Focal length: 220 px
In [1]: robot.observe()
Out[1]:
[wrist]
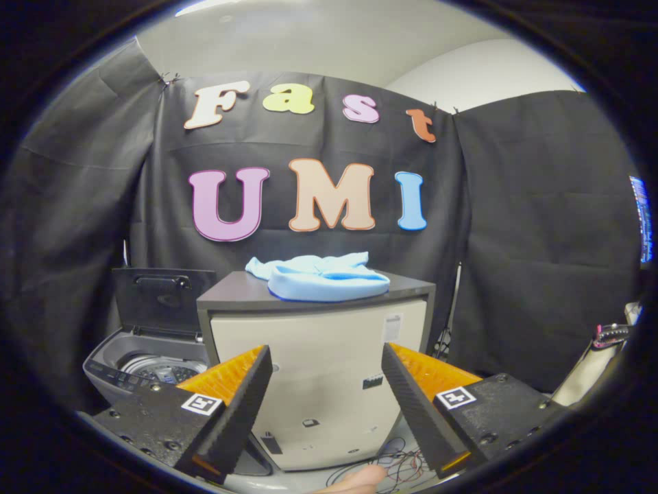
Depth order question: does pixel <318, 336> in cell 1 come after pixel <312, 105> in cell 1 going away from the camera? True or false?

false

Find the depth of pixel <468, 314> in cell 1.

40.6 inches

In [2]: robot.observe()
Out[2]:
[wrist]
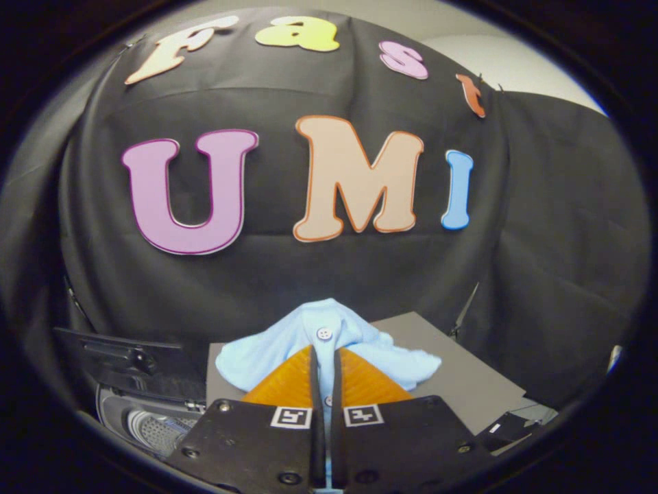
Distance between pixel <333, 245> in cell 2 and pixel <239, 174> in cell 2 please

11.0 inches

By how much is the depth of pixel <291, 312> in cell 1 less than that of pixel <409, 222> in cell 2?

11.6 inches

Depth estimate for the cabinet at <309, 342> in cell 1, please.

11.1 inches

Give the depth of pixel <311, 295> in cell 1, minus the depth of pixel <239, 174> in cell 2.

-4.6 inches

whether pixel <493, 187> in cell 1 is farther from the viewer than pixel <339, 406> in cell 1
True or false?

true

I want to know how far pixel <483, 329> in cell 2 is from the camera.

35.9 inches

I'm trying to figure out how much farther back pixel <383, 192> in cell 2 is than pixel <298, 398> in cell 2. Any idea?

17.2 inches

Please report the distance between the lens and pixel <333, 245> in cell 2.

20.7 inches

